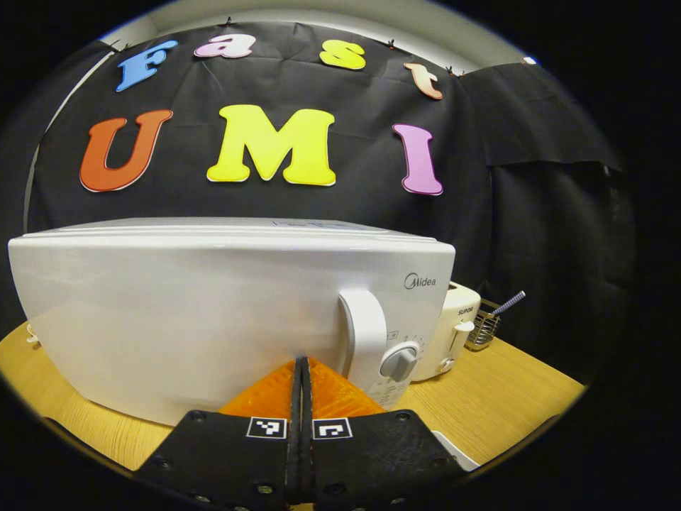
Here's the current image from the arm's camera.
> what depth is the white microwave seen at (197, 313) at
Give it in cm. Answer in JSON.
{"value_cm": 9}
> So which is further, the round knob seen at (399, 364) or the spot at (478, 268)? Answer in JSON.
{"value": "spot at (478, 268)"}
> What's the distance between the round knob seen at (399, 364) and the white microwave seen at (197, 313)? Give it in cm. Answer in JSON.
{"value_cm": 14}
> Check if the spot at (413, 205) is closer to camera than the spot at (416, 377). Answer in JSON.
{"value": false}
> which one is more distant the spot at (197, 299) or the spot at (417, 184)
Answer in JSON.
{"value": "spot at (417, 184)"}
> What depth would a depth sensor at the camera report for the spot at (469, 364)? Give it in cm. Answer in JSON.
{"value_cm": 29}
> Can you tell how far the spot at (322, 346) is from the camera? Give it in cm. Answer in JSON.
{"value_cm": 13}
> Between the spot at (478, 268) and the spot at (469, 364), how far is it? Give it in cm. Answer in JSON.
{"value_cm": 60}
